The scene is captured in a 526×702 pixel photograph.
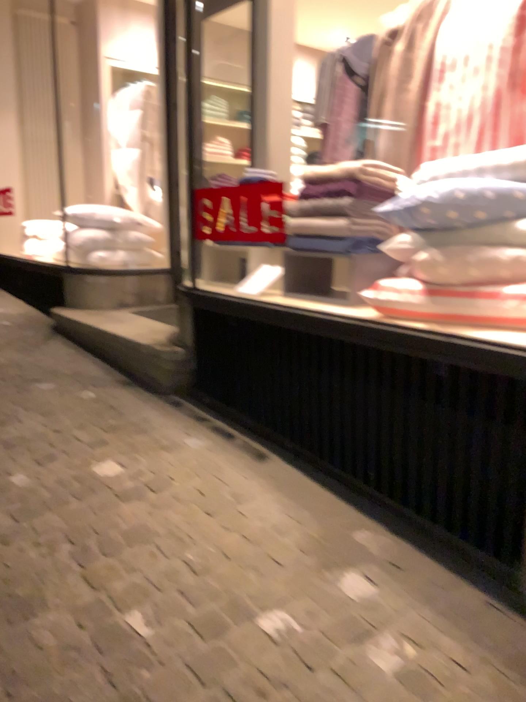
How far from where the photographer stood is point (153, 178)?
445 centimetres

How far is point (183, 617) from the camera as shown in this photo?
155 cm

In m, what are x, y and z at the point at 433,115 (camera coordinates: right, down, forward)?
(0.74, -0.98, 2.53)

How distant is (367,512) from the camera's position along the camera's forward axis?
206cm

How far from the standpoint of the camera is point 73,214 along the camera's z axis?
4.47 meters

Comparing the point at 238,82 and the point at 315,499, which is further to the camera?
the point at 238,82

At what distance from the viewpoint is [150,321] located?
149 inches

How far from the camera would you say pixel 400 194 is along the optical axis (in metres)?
2.22

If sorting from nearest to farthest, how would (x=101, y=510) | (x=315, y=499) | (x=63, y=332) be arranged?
(x=101, y=510)
(x=315, y=499)
(x=63, y=332)

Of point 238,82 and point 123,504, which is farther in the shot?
point 238,82

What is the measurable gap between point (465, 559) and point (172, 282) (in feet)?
8.25

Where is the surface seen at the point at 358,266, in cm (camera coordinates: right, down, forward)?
(41, -33, 249)

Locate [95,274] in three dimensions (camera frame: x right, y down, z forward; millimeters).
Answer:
(-1204, -501, 4258)

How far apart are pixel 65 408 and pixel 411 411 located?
1.70 metres

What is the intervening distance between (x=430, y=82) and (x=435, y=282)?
40.3 inches

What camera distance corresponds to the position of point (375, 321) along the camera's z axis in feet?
6.98

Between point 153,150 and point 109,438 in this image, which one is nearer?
point 109,438

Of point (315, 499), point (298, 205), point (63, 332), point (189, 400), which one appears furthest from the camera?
point (63, 332)

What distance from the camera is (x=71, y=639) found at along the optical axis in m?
1.47

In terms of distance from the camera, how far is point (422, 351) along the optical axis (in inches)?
77.0

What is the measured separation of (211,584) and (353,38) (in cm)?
251

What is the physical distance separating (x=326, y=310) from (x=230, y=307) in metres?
0.56

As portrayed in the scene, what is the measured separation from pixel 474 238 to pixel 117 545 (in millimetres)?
1589
